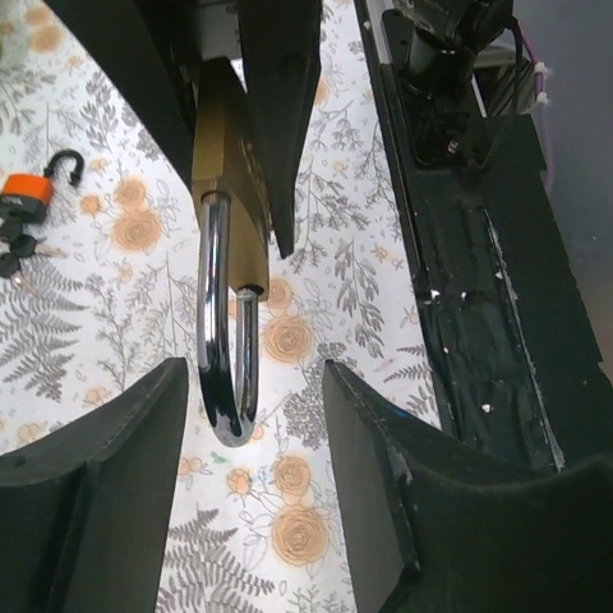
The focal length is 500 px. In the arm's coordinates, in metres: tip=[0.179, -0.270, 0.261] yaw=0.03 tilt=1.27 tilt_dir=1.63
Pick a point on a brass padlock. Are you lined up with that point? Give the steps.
Brass padlock: pixel (231, 203)
Going straight down, the gripper lands at: (254, 371)
Error right in the picture ≈ -0.004 m
Error up in the picture ≈ 0.038 m
Picture right, in the arm's axes = (cos(yaw), sin(yaw)) = (cos(0.03), sin(0.03)) = (1.000, 0.030)
Picture up, in the arm's axes = (-sin(yaw), cos(yaw)) = (-0.030, 1.000)
Move = error right × picture right + error up × picture up = -0.004 × (1.000, 0.030) + 0.038 × (-0.030, 1.000) = (-0.005, 0.038) m
Target = tip + move = (0.179, -0.270) + (-0.005, 0.038) = (0.174, -0.232) m
Length of the move = √((-0.005)² + 0.038²) = 0.038 m
Lined up (within 0.02 m)? 0.038 ≥ 0.02, so no
